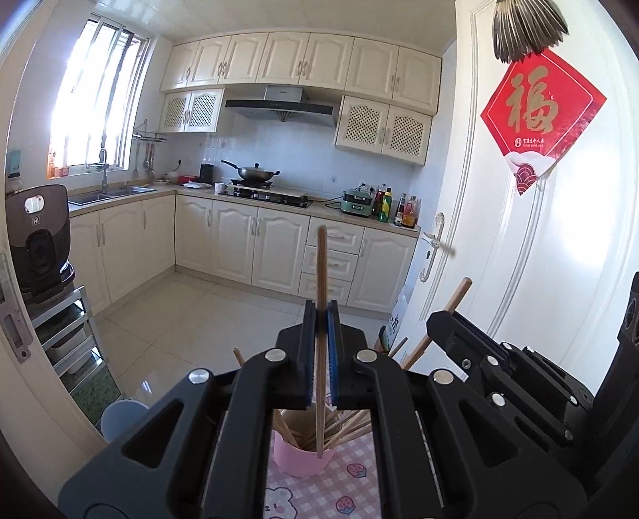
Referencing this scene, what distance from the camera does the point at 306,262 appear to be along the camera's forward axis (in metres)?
1.90

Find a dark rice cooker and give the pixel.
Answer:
(38, 240)

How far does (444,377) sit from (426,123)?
2.14m

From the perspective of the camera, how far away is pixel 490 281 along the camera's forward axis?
0.49 m

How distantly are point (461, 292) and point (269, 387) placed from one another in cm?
11.2

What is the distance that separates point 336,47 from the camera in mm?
1530

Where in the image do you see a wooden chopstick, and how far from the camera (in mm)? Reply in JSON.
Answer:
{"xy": [322, 260], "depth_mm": 136}

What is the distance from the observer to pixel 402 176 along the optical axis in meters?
2.12

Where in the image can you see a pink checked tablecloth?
(304, 499)

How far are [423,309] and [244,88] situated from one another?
7.046ft

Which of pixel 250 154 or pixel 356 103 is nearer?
pixel 356 103

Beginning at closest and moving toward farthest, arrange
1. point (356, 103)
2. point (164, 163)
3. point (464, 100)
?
point (464, 100) → point (356, 103) → point (164, 163)

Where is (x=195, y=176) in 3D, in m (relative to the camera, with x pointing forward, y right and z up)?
(2.283, -1.324, 0.733)

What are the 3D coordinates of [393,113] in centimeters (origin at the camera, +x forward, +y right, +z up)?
(174.5, 58.5, 107.7)

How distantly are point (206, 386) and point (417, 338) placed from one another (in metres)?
0.86

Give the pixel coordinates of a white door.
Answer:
(539, 248)

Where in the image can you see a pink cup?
(304, 459)

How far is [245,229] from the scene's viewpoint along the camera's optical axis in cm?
187.2

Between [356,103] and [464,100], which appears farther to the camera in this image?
[356,103]

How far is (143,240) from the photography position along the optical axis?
1.52m

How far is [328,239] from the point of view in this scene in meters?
1.82

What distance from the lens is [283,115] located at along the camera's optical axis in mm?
1876
